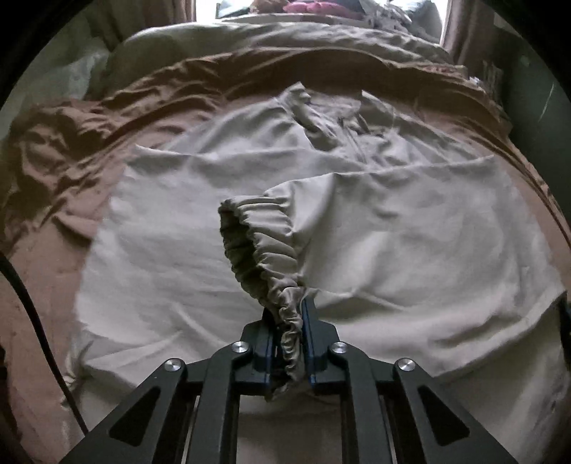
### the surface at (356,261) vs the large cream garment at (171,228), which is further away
large cream garment at (171,228)

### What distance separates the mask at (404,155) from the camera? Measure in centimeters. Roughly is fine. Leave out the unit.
Not in the image.

